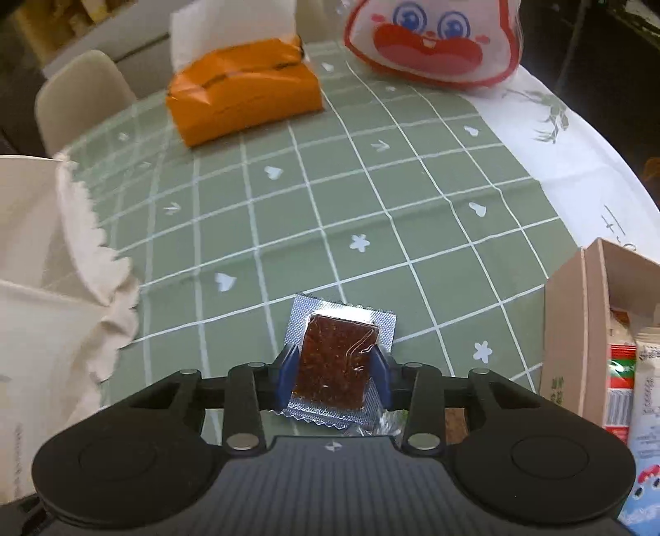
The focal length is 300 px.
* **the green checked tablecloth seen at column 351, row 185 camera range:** 24.0 cm.
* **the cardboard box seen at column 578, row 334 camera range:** 12.7 cm.
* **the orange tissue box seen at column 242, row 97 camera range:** 25.1 cm.
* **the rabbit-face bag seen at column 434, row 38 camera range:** 24.1 cm.
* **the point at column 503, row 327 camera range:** 17.8 cm.
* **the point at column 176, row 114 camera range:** 24.6 cm.
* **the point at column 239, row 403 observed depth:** 7.1 cm.
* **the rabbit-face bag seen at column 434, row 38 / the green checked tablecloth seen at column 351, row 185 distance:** 20.3 cm.
